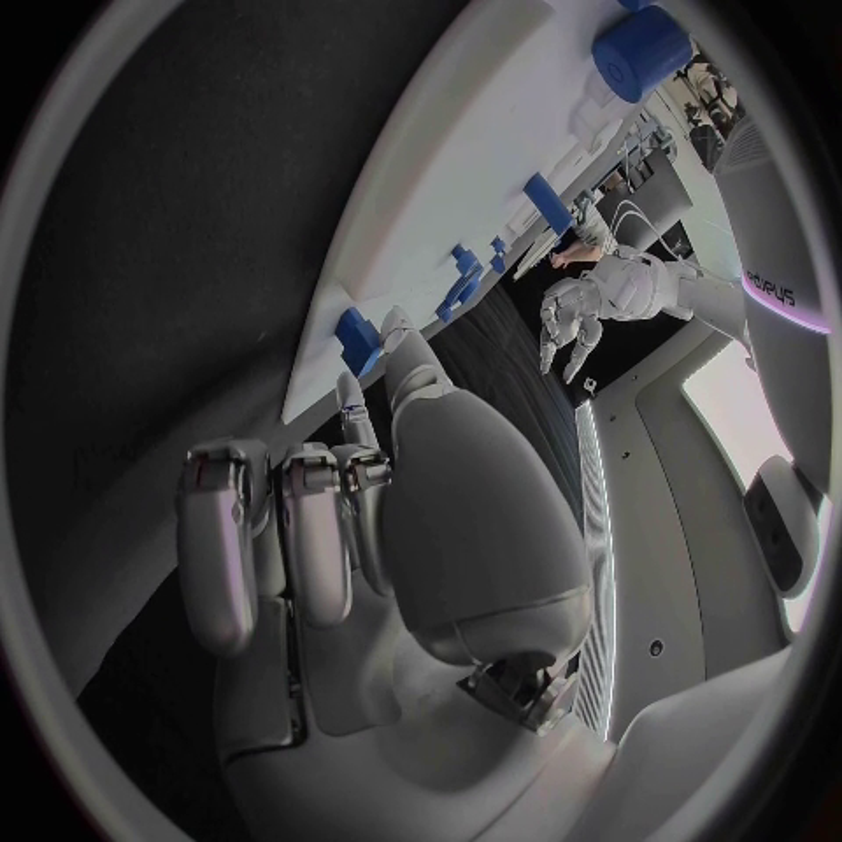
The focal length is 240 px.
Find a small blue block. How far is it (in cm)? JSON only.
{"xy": [360, 341], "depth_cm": 11.7}
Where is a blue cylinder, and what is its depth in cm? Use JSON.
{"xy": [539, 192], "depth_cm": 11.5}
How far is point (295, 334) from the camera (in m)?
0.108
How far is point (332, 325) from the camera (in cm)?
12.0
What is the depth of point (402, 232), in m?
0.074
